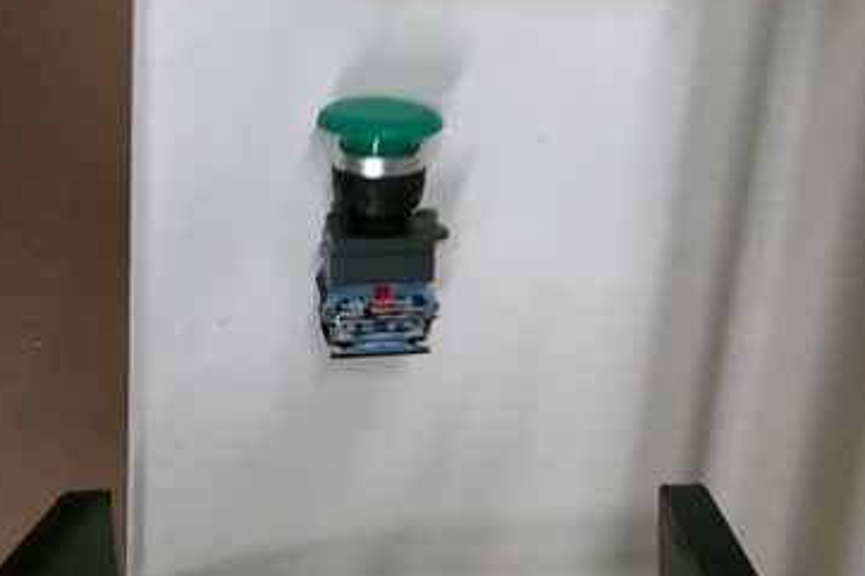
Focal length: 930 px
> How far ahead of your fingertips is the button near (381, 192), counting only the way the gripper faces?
About 4.8 inches.
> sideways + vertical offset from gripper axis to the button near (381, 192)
0.3 inches to the left, then 1.5 inches up.
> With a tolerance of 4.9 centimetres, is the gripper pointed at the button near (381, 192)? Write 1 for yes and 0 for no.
1
